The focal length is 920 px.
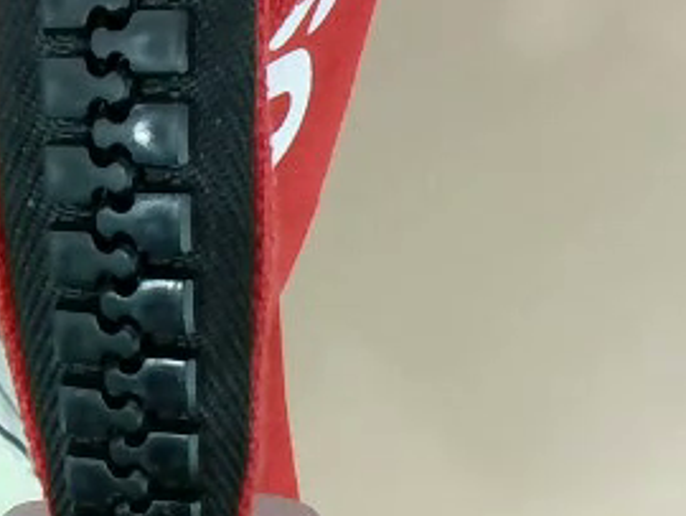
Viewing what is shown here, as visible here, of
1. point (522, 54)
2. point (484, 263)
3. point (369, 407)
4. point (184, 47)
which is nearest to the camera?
point (184, 47)

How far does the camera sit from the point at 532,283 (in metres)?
0.415

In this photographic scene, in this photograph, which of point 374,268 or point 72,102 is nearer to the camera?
point 72,102

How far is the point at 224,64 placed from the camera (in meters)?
0.067

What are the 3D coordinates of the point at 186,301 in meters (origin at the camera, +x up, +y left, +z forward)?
(-0.003, 0.012, 0.072)

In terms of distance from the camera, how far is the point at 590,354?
43.0 cm

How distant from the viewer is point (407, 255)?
1.362 ft

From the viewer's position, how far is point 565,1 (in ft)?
1.163

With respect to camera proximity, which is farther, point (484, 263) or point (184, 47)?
point (484, 263)

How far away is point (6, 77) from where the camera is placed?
6.7 cm

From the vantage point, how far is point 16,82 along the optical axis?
66mm

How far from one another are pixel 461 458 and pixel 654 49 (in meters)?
0.223

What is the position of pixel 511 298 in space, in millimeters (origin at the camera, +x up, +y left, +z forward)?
(-19, -78, 420)

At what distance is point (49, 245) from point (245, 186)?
0.016 meters

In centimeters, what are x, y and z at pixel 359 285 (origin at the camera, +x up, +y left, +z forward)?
(-1.3, -0.8, 42.5)

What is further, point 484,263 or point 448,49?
point 484,263

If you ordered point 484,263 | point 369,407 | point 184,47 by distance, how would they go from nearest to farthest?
point 184,47, point 484,263, point 369,407

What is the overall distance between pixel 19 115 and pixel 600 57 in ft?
1.088

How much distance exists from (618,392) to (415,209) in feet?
0.458

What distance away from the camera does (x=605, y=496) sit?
47.1 cm

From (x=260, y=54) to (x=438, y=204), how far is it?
33.5 cm

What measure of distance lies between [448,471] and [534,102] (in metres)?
0.199

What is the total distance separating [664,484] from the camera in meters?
0.463
